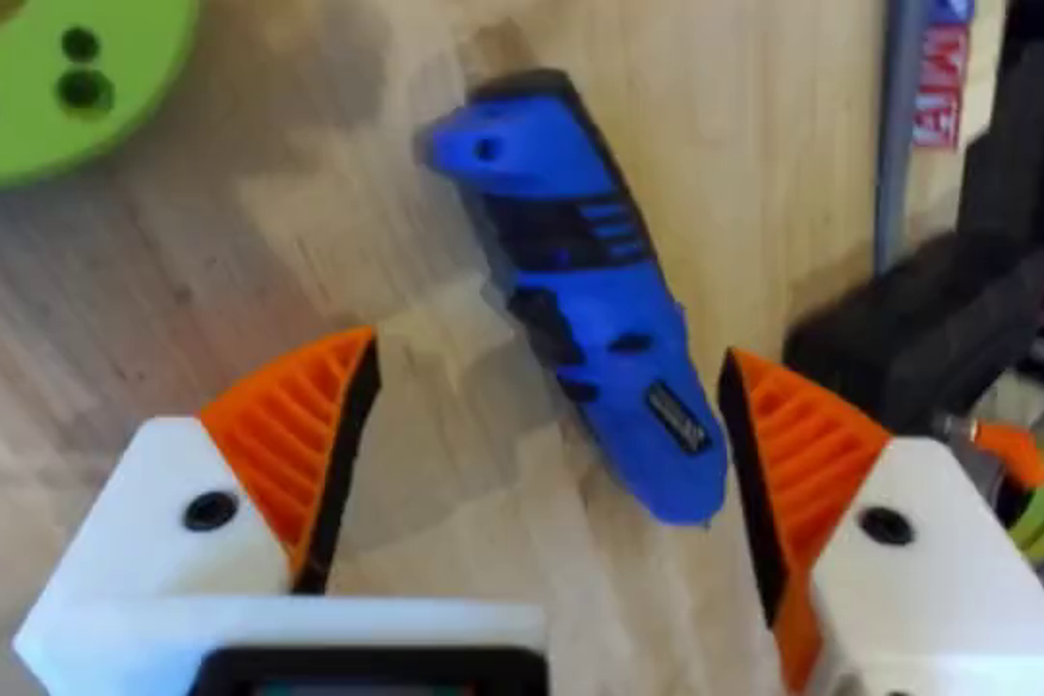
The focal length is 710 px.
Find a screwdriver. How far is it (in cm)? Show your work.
Pixel: (582, 290)
Edge pixels: (530, 338), (660, 268)
Span in pixels = √((660 - 530)² + (338 - 268)²) = 148 px
Real span ≈ 4.7 cm
Distance from the camera = focal length × real span / span in pixels = 710 × 4.7 / 148 = 22.5 cm
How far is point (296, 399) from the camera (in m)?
0.177
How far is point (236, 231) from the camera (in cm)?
18.0
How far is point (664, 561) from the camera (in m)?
0.364
